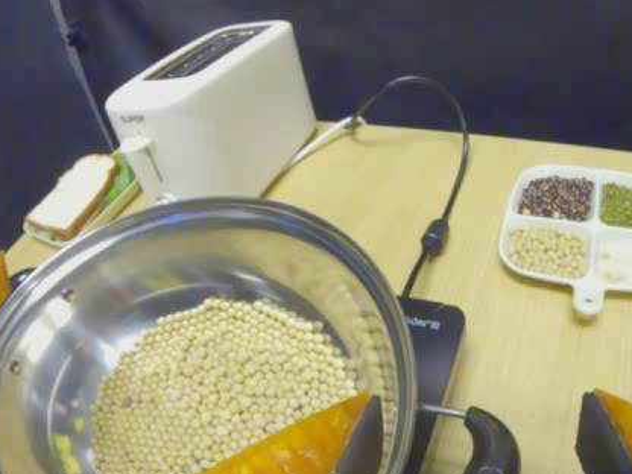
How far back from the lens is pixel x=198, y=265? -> Somewhere near 317 millimetres.
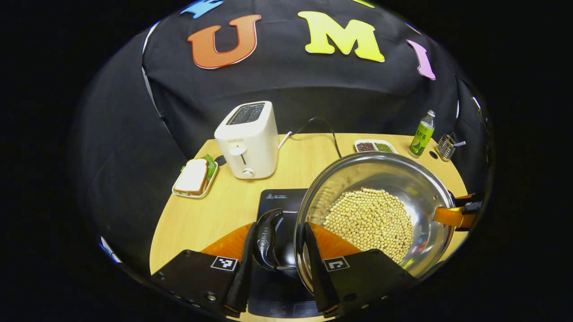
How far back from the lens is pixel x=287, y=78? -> Somewhere near 424 millimetres.
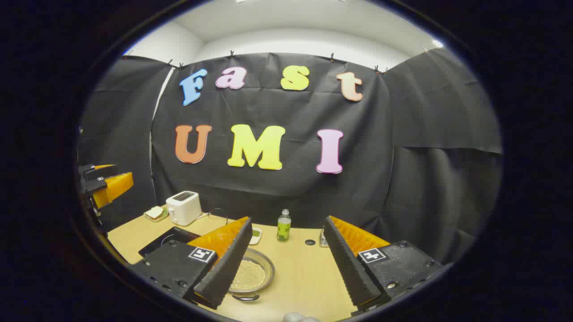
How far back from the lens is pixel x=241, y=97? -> Somewhere near 876 millimetres.
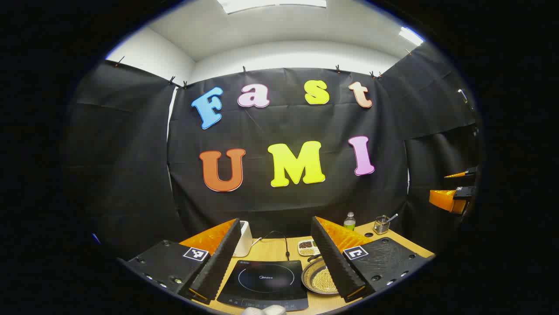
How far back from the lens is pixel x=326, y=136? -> Somewhere near 807 millimetres.
